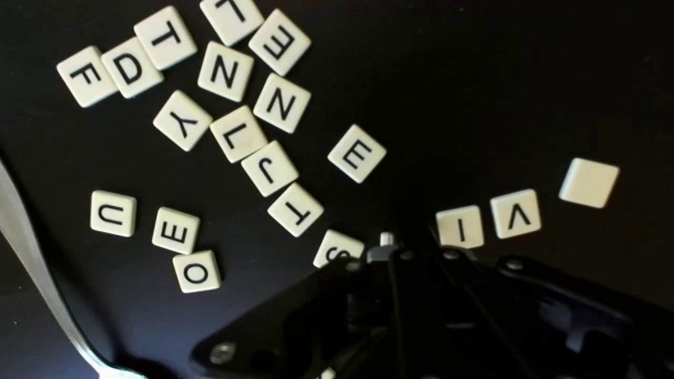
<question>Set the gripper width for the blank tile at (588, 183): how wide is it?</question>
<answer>approximately 2.1 cm</answer>
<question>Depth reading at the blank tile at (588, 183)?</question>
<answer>approximately 16.7 cm</answer>
